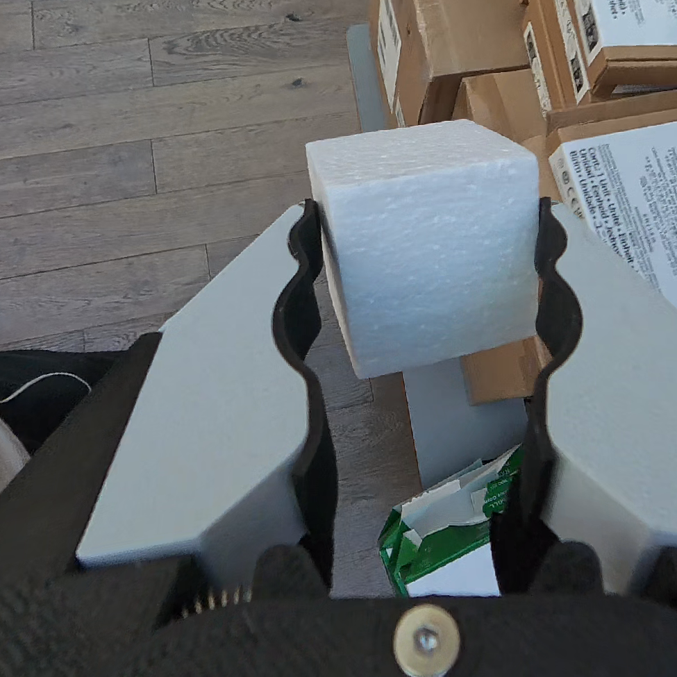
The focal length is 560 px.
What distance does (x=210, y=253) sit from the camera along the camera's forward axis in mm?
1546

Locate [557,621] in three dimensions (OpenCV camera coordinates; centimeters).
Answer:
(2.1, 2.5, 5.3)

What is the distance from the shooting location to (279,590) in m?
0.064

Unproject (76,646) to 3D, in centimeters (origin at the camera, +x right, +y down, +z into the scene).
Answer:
(-2.4, 2.8, 6.4)

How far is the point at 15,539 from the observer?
0.243 feet

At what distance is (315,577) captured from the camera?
0.064 metres

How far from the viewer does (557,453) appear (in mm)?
71

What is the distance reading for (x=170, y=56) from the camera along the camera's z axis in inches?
64.18

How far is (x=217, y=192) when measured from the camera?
1568mm

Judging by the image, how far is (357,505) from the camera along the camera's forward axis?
1.446 meters

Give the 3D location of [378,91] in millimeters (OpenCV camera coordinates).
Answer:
(65, -389, 819)

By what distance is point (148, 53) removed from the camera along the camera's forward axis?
1.633 meters
